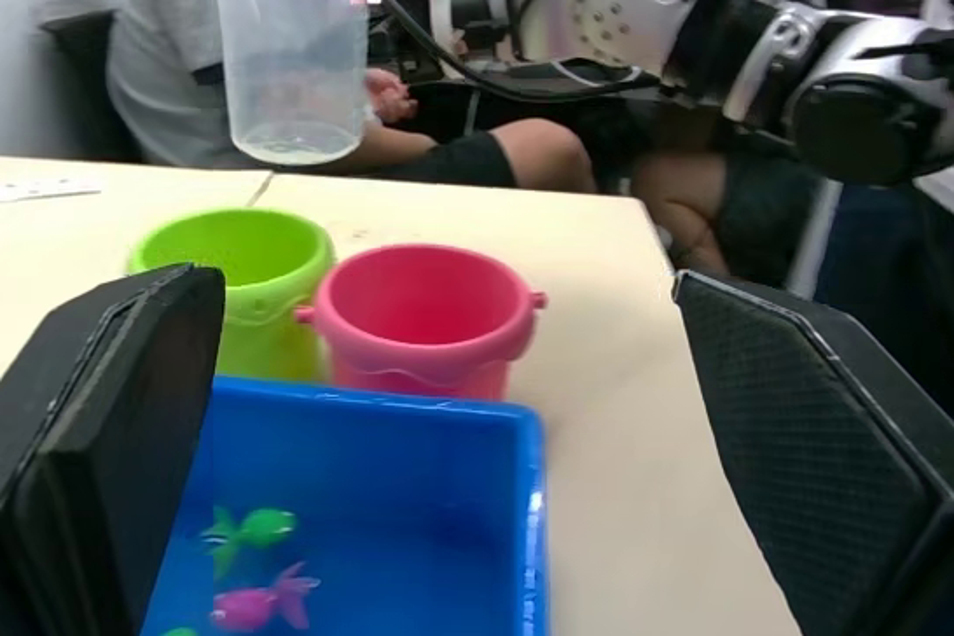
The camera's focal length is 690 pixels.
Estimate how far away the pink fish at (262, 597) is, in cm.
26.7
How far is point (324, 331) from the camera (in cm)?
33.6
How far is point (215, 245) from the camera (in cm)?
42.9
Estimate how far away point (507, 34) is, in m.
0.423
